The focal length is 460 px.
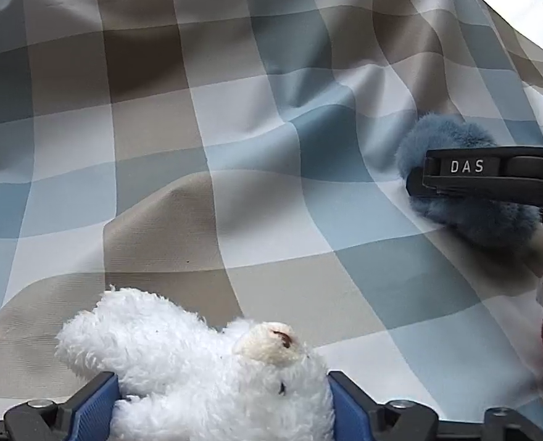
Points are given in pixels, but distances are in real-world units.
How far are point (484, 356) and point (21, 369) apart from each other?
209 mm

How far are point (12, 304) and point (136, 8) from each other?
262 mm

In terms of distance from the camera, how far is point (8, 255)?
9.07 inches

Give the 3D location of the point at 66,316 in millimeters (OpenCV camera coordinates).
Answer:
(-91, 42, 188)

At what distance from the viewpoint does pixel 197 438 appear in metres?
0.107

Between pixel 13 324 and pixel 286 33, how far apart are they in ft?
1.009

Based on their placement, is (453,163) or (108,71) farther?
(108,71)

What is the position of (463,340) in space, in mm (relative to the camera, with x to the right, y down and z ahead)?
(94, 55, 204)

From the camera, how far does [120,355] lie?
0.409ft

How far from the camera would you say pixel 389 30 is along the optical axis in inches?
15.89

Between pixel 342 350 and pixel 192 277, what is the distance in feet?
0.263

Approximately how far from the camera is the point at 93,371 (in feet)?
0.419

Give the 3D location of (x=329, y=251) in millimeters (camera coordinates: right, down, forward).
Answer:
(32, 17, 253)

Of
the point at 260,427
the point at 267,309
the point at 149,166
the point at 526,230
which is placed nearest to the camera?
the point at 260,427

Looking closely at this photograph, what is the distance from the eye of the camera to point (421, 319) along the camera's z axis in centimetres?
21.5

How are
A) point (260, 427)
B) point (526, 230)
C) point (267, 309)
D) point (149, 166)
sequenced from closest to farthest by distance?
point (260, 427) → point (267, 309) → point (526, 230) → point (149, 166)

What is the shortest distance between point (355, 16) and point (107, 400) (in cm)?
37.9

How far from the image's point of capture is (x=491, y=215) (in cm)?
24.3

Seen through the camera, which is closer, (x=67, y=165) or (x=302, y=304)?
(x=302, y=304)

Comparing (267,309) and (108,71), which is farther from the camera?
(108,71)

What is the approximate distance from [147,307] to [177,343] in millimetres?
21

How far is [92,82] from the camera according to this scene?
33.0 centimetres

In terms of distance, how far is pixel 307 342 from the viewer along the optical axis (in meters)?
0.198
